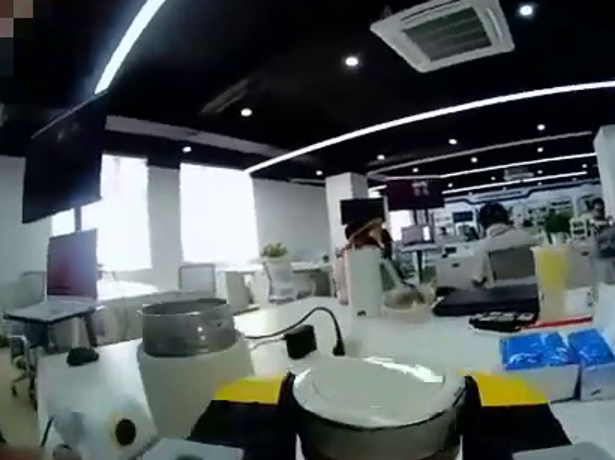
Query: Okay, how far behind the point at [398, 451] does the point at [362, 304] sit? Round it.
Result: 3 feet
Query: Need depth of the point at [189, 41] from the camera. Round it.
Result: 8 feet
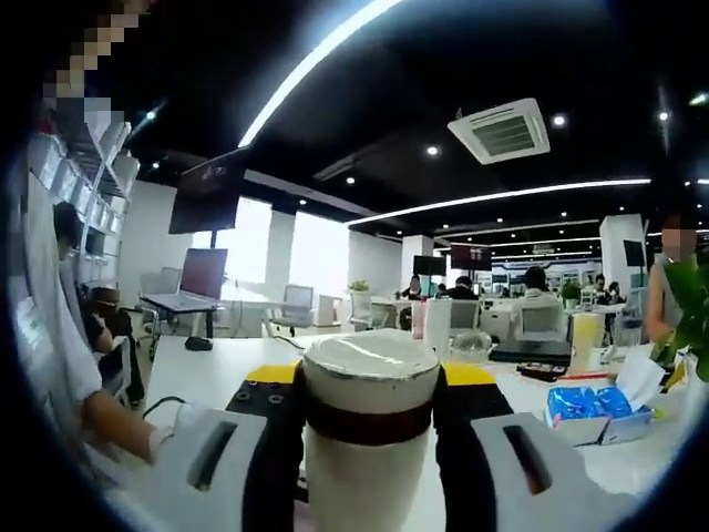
Query: Need depth of the point at [459, 200] from the camera. Round it.
Result: 14 feet
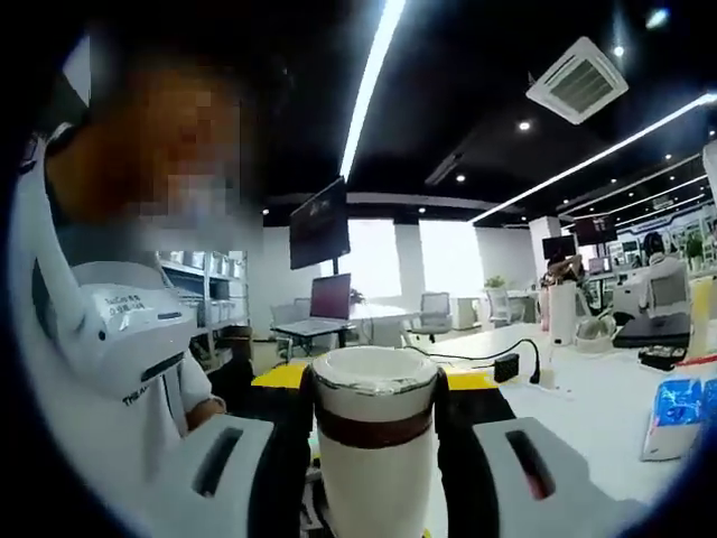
Query: Need depth of the point at [257, 302] from the camera. Round it.
Result: 14 feet
